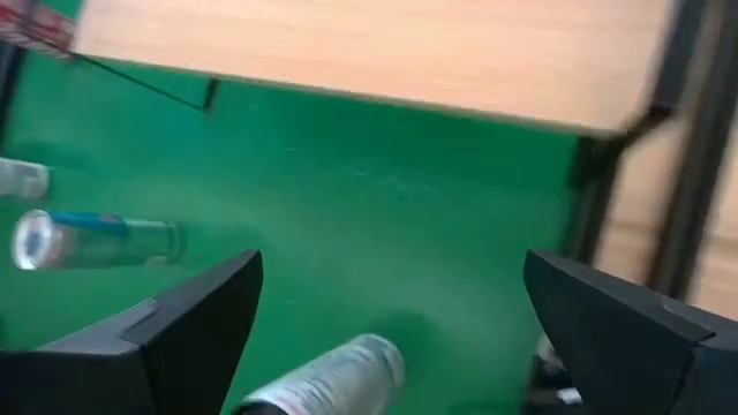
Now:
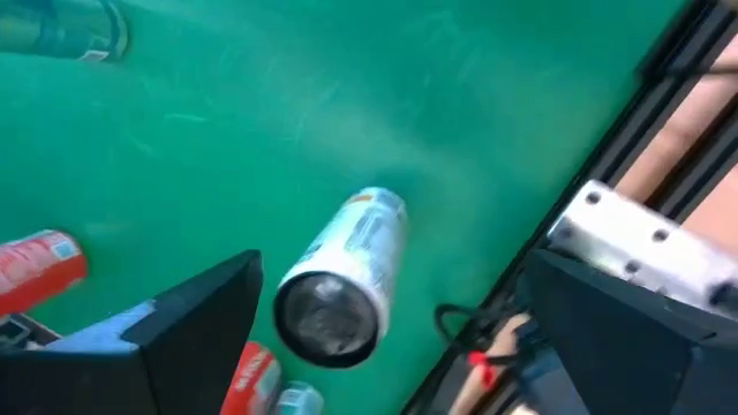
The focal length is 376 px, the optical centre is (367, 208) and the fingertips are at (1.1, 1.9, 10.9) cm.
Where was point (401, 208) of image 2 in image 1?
[389, 351]
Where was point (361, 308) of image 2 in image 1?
out of view
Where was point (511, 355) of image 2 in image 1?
out of view
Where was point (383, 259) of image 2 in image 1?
[338, 398]
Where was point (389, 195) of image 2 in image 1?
[379, 339]
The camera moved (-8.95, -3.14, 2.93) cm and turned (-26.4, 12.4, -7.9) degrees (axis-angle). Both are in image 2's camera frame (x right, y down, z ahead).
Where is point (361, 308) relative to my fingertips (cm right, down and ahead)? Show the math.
Same point in image 1: out of view, so can't triangulate
Depth by eye: about 17.8 cm
Right of the camera = (x - centre x) * depth / focal length = (361 - 367) * 17.8 / 376 = -0.3 cm
Down from the camera = (y - centre y) * depth / focal length = (308 - 208) * 17.8 / 376 = 4.7 cm
From the fingertips = (right, down, depth) - fingertips = (-0.3, 4.7, 17.8) - (1.1, 1.9, 10.9) = (-1.4, 2.8, 6.9) cm
Is that point where the fingertips would close? no
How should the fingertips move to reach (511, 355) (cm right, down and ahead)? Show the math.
Same point in image 1: out of view, so can't triangulate
Depth by eye: about 31.8 cm
Right of the camera: about 12.3 cm
Down from the camera: about 12.6 cm
From the fingertips = (right, down, depth) - fingertips = (12.3, 12.6, 31.8) - (1.1, 1.9, 10.9) = (11.2, 10.7, 20.9) cm
Is that point where the fingertips would close? no
